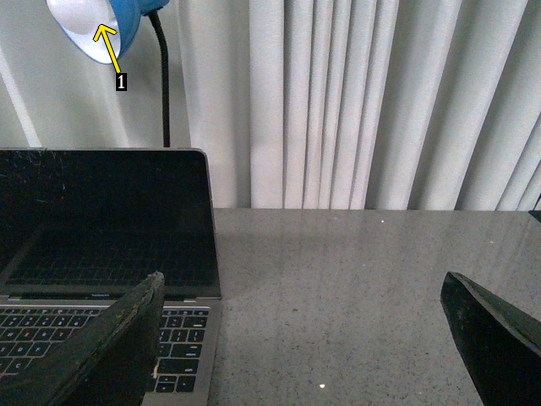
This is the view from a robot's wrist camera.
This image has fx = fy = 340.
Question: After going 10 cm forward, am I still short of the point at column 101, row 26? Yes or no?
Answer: yes

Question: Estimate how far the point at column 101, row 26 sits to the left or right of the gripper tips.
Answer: 18.9 cm to the left

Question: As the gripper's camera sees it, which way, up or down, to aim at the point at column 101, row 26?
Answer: up

